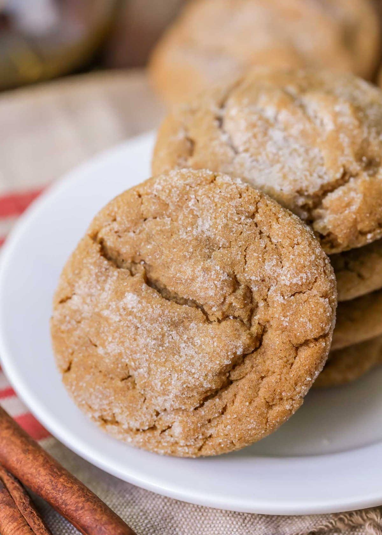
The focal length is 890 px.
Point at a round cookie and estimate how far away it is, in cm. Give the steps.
Position in the image: (194, 315)
Edges: (98, 422), (286, 212)
Size in the image = sqrt((286 - 98)^2 + (422 - 212)^2) = 282 px
True size: about 7.0 cm
Distance = focal length * true size / size in the image = 890 * 7.0 / 282 = 22.1 cm
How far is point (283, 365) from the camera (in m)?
0.215
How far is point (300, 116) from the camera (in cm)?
24.1
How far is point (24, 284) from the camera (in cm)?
27.5
